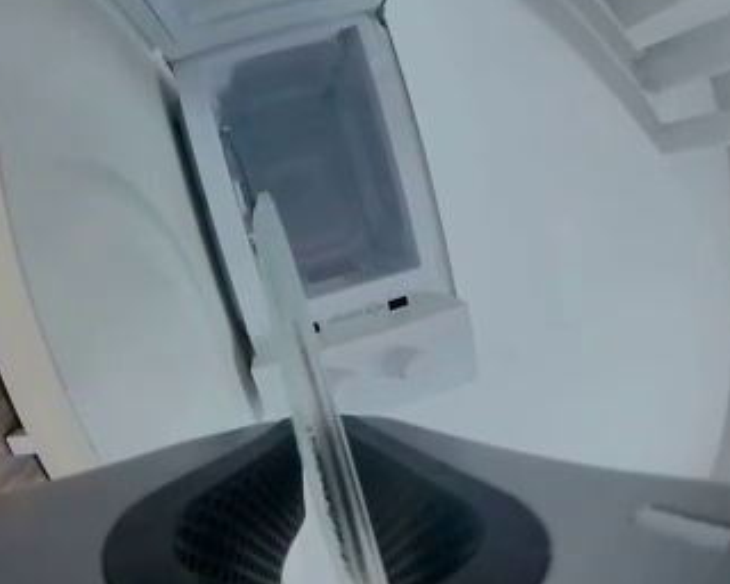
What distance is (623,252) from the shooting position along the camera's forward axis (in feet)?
2.718

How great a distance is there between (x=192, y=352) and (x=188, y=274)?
0.074m

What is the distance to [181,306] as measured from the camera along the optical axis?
0.248 meters

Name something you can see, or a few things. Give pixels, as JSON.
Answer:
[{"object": "plate", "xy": [322, 457]}]

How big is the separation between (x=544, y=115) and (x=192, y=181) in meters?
0.791

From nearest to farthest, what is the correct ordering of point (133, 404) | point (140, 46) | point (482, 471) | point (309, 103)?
point (482, 471) → point (133, 404) → point (140, 46) → point (309, 103)

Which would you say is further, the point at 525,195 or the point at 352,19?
the point at 525,195

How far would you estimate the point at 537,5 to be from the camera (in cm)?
67.3

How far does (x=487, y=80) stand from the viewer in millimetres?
680

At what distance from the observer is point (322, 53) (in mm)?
353

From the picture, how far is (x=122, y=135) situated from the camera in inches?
7.57

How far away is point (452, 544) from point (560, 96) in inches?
37.92

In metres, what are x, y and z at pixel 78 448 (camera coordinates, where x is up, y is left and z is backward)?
(-0.068, 0.115, -0.109)

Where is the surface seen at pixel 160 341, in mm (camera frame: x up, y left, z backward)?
(-34, 131, -200)

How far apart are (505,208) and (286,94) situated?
522 mm

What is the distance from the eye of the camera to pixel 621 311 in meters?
0.856

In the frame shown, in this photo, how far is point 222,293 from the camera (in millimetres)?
361

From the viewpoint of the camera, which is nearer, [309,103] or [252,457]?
[252,457]
